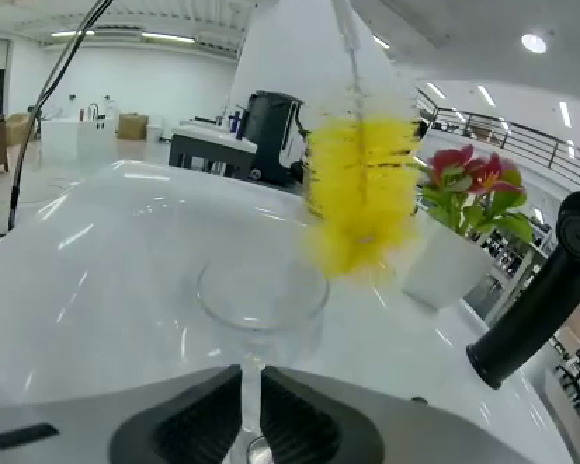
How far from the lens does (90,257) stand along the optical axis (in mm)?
89

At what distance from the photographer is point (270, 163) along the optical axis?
2.614m

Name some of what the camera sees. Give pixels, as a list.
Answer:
- clear stemmed glass cup (260, 292)

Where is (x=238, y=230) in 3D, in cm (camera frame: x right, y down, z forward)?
(-4.6, -0.2, 18.7)

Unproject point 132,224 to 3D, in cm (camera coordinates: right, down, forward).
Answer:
(-11.6, -0.9, 13.3)

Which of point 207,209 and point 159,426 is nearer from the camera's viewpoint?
point 159,426

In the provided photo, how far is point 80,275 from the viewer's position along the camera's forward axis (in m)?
0.076

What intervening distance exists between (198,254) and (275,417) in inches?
4.37

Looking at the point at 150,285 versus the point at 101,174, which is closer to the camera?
the point at 150,285

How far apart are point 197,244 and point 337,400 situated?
0.432 feet

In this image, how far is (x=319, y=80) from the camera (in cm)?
296.5

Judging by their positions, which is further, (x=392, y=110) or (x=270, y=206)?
(x=270, y=206)

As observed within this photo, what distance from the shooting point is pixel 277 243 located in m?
0.192

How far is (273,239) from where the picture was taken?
0.195 metres

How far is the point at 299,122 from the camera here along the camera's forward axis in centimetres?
249.6

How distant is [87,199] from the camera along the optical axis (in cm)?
13.2

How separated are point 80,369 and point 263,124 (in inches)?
105.59

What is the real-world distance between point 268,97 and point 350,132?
275.3cm
